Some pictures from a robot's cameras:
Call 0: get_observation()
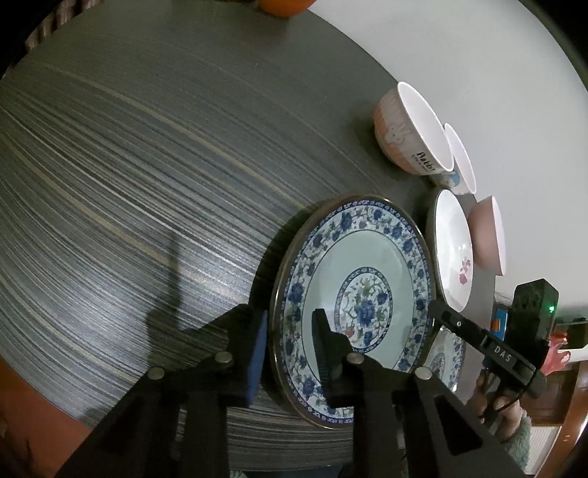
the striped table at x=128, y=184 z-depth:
4.3 inches
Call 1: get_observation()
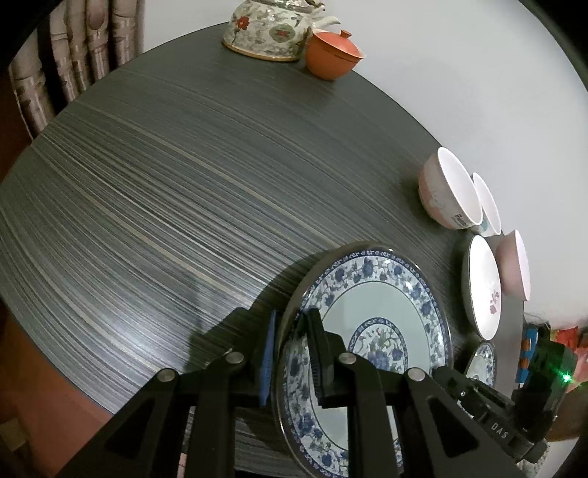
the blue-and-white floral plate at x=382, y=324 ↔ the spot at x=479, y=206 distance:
9.4 inches
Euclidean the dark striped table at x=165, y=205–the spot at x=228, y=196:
1.9 inches
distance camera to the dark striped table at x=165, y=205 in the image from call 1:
5.7 inches
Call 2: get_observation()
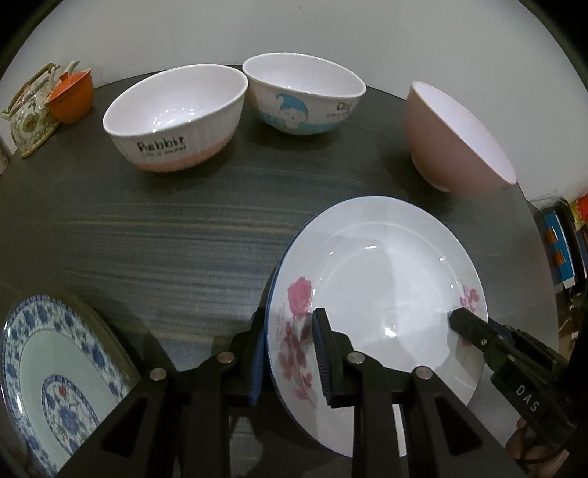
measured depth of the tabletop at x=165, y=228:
4.6 inches
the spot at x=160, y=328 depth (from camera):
3.8 inches
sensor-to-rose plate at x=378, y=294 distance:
4.7 inches
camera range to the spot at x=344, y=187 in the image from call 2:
5.9 inches
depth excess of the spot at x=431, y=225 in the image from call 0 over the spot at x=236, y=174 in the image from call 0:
3.0 inches
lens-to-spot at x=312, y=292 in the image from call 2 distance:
4.4 inches
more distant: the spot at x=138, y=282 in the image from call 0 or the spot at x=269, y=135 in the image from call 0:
the spot at x=269, y=135 in the image from call 0
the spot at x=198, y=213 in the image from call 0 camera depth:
5.1 inches
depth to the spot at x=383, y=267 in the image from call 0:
7.7 inches
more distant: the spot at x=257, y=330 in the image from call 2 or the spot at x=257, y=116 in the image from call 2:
the spot at x=257, y=116 in the image from call 2
